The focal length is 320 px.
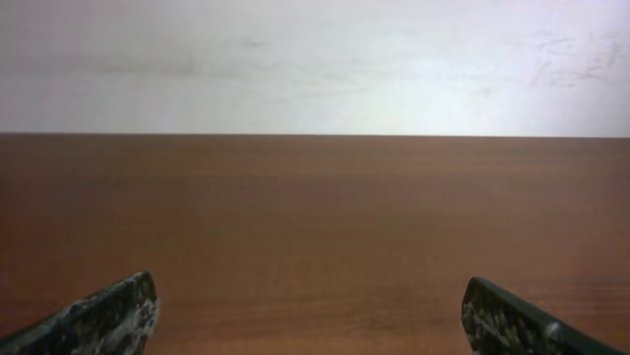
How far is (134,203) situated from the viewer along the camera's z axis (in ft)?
1.442

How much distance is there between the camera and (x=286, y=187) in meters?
0.489

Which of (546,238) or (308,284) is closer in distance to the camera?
(308,284)

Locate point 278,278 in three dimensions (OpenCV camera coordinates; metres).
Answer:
(-0.041, 0.108, 0.345)

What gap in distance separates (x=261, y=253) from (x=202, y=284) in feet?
0.236

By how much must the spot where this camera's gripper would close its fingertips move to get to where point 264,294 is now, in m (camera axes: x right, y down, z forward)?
(-0.052, 0.085, 0.232)

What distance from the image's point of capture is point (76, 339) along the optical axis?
0.204 ft

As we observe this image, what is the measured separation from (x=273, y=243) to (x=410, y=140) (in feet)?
1.277

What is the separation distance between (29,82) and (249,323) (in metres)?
0.594

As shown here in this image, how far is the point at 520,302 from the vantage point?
0.076 m

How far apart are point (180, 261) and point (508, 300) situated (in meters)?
0.350

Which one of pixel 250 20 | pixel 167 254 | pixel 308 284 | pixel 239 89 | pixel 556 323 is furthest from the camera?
pixel 239 89

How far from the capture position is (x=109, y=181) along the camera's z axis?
1.572 feet

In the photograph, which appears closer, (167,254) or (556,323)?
(556,323)

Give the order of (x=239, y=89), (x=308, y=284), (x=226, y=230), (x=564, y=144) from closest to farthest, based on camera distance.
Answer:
(x=308, y=284) → (x=226, y=230) → (x=239, y=89) → (x=564, y=144)

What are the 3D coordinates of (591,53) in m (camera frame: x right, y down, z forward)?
(0.524, -0.237, 0.602)

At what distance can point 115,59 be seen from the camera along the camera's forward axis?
546mm

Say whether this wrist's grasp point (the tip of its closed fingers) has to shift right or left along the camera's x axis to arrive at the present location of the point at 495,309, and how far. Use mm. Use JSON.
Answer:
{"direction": "right", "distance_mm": 47}

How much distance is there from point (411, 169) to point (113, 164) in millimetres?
501

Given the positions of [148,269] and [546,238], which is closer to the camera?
[148,269]

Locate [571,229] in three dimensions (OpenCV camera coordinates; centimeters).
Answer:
(35.3, 7.0, 43.6)

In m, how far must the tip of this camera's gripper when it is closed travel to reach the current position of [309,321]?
0.232

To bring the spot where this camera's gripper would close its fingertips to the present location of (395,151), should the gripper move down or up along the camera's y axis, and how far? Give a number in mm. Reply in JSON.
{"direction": "up", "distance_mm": 85}

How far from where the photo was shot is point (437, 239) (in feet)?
1.340

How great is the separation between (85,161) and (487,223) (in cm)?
63.4

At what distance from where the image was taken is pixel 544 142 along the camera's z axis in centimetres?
67.0

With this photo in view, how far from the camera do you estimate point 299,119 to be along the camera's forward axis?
63.1cm
